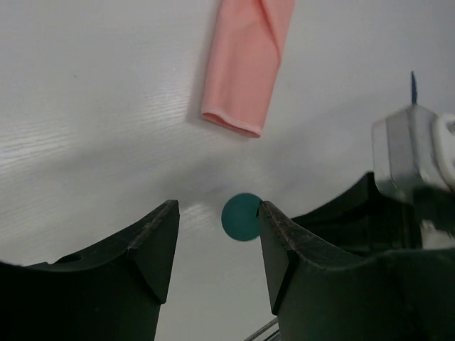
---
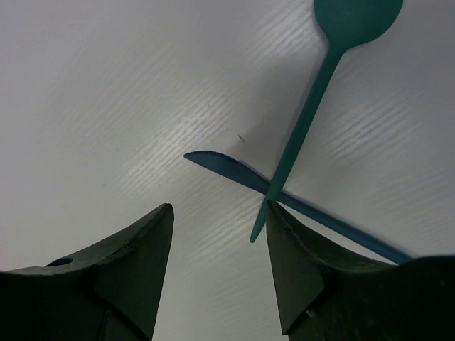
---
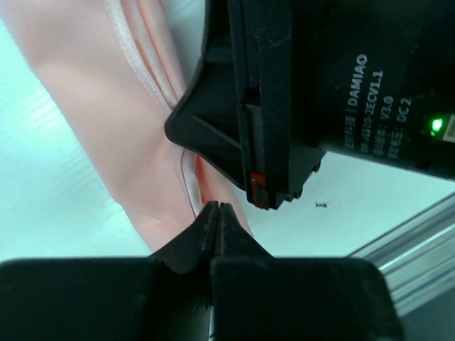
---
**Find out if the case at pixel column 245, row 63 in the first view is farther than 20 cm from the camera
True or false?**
true

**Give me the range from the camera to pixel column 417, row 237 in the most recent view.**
29.0 cm

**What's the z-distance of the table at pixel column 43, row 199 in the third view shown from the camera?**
20.1 cm

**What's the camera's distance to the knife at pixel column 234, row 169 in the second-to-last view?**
19.3 cm

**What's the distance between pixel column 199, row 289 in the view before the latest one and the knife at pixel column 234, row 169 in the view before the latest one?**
11.2 cm

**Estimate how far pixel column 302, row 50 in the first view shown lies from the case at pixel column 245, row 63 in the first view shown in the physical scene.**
10.9 cm

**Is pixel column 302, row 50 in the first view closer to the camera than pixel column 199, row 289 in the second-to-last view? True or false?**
false

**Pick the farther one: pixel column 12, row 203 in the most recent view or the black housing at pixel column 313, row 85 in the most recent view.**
pixel column 12, row 203 in the most recent view

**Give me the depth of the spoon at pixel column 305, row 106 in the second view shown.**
17.0 cm

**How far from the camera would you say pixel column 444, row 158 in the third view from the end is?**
11.8 cm

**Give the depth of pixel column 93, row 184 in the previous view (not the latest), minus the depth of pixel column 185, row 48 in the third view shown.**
3.9 cm

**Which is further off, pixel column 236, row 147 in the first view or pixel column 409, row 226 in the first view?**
pixel column 236, row 147 in the first view

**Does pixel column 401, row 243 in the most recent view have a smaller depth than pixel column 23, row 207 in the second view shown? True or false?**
false

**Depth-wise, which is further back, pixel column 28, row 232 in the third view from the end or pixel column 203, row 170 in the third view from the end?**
pixel column 203, row 170 in the third view from the end

